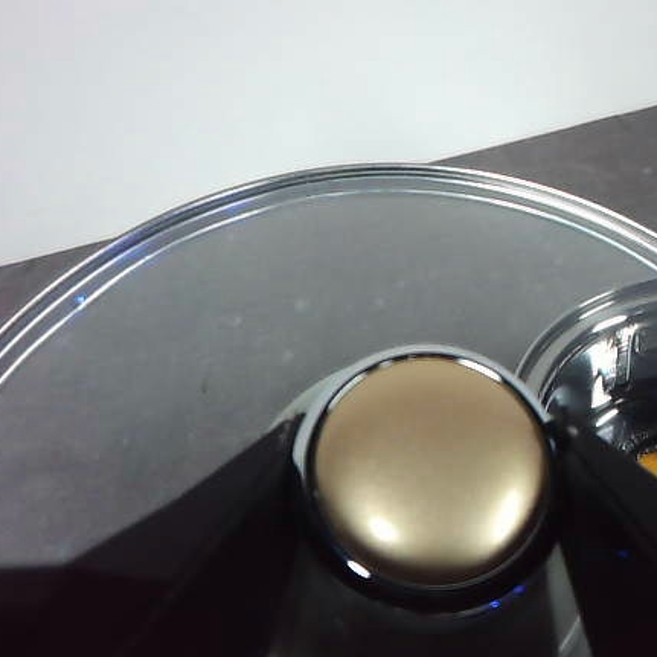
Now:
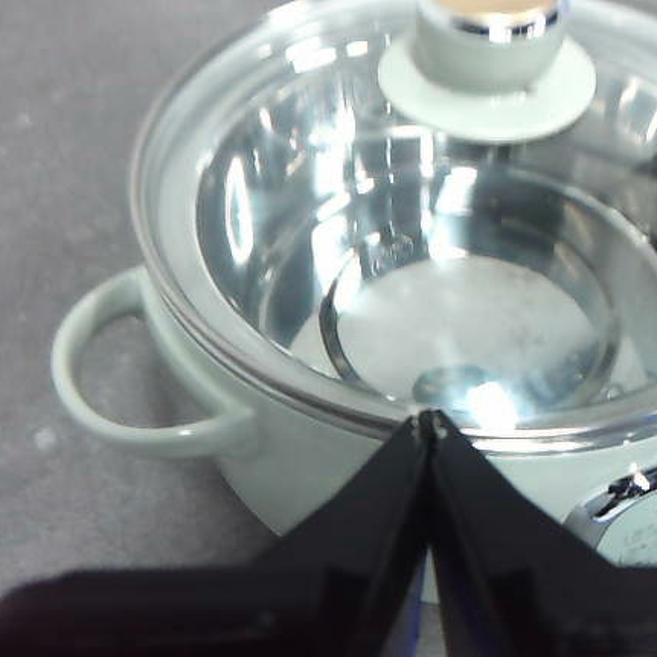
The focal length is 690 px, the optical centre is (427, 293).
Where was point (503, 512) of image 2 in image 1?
on the gripper
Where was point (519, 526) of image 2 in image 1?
on the gripper
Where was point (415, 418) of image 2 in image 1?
on the gripper
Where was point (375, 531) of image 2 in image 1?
on the gripper
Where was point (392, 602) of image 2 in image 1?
on the gripper
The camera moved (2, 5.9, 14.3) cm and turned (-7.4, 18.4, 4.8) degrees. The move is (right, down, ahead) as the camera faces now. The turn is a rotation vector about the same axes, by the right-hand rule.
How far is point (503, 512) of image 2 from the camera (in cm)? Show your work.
Same point in image 1: it moves with the camera, so can't triangulate
Depth by eye ≈ 9.1 cm
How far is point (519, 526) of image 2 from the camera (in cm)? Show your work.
Same point in image 1: it moves with the camera, so can't triangulate
Depth by eye ≈ 8.7 cm
